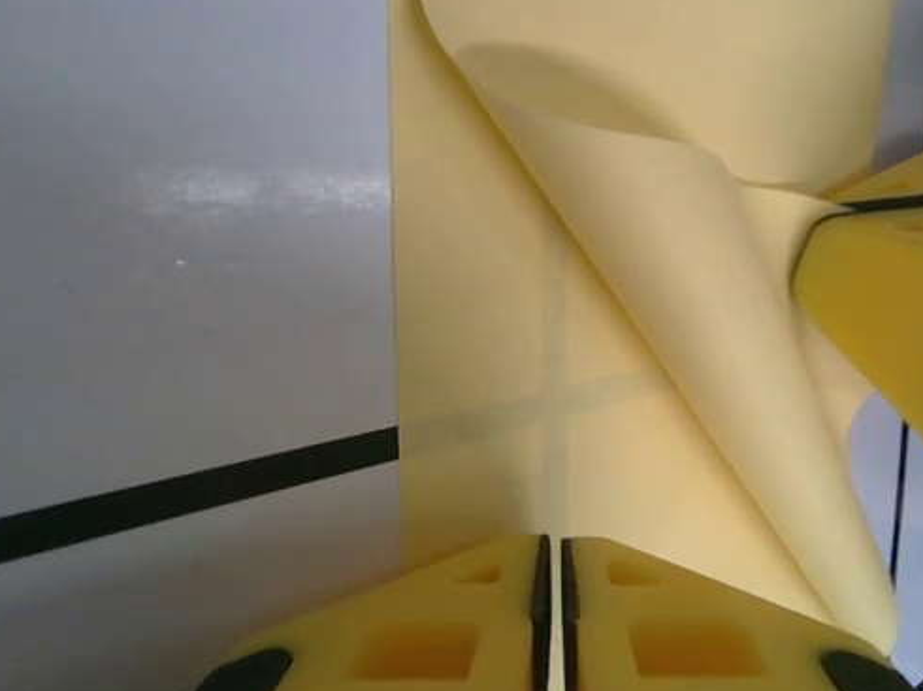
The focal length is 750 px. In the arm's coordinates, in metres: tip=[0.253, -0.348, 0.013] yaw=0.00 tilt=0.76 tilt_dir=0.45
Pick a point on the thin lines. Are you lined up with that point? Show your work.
Thin lines: at (513, 407)
Where the gripper would land if lowered straight down: (524, 550)
Error right in the image ≈ -0.002 m
Error up in the image ≈ 0.020 m
Image right, in the arm's axes = (cos(yaw), sin(yaw)) = (cos(0.00), sin(0.00)) = (1.000, 0.000)
Image up, in the arm's axes = (-sin(yaw), cos(yaw)) = (0.000, 1.000)
Move = error right × image right + error up × image up = -0.002 × (1.000, 0.000) + 0.020 × (0.000, 1.000) = (-0.002, 0.020) m
New position = tip + move = (0.253, -0.348) + (-0.002, 0.020) = (0.251, -0.328) m
Length of the move = √((-0.002)² + 0.020²) = 0.02010 m
Lined up (within 0.02 m)? 0.02010 ≥ 0.02, so no
